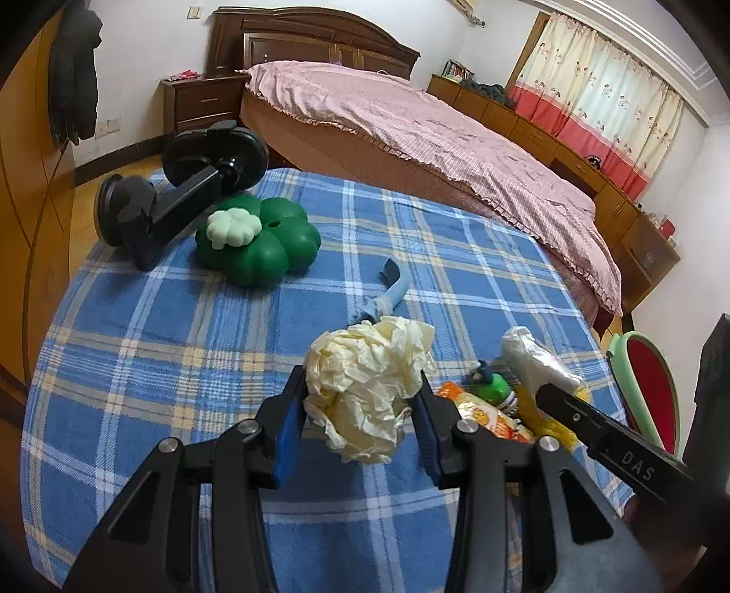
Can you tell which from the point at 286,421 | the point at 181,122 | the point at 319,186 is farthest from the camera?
the point at 181,122

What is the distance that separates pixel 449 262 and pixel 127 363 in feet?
0.927

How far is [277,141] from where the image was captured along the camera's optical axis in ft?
3.711

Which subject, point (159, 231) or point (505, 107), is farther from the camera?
point (505, 107)

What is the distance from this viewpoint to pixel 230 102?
1117 mm

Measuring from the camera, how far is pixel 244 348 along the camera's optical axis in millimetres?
155

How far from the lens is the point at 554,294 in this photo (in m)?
0.302

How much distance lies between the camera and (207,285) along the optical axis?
17.5 centimetres

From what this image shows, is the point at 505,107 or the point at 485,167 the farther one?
the point at 505,107

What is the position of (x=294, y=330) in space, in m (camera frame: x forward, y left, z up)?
(0.174, 0.043, -0.018)

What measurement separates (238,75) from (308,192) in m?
1.467

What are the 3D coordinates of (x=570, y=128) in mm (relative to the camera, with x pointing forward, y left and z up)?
(1948, -2250, 1870)

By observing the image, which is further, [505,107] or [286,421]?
[505,107]

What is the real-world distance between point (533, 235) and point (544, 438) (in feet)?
2.513

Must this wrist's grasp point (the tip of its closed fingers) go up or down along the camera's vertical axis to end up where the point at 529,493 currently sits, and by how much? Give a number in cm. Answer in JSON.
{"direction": "down", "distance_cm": 1.9}

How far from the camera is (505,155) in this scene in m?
1.139

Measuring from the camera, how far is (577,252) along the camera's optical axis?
61.1 centimetres

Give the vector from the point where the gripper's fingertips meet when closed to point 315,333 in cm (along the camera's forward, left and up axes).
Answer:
(4.7, 3.0, 1.5)

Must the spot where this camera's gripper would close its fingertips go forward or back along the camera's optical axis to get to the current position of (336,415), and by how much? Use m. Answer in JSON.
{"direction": "back", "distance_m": 0.039}

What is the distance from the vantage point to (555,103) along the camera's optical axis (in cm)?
186.4

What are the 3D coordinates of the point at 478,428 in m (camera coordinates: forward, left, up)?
(0.074, -0.036, -0.039)

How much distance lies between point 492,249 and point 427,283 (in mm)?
138

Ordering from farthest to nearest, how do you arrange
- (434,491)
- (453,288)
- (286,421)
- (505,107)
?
(505,107) → (453,288) → (434,491) → (286,421)

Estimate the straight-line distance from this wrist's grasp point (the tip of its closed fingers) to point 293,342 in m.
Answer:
0.057

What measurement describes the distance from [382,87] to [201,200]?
1933 millimetres

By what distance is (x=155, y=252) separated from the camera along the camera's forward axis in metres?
0.162

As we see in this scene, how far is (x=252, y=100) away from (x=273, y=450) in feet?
5.167
